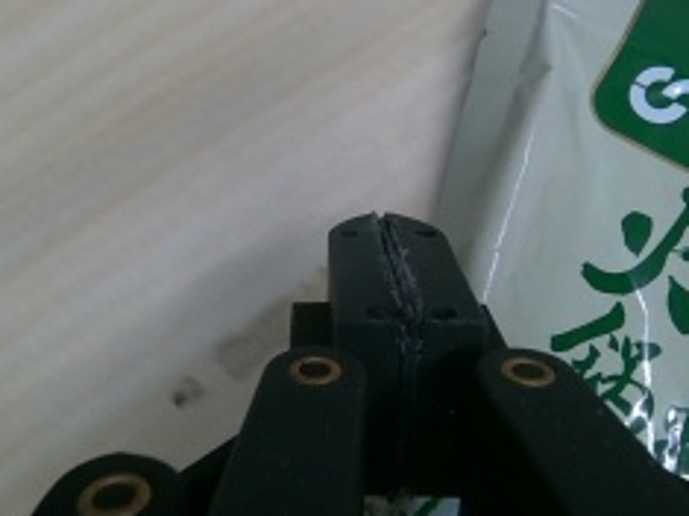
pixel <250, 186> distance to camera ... 136 mm.
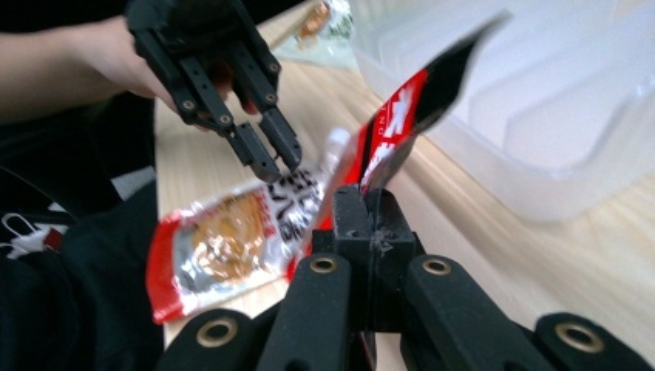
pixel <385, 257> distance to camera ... 74 mm.
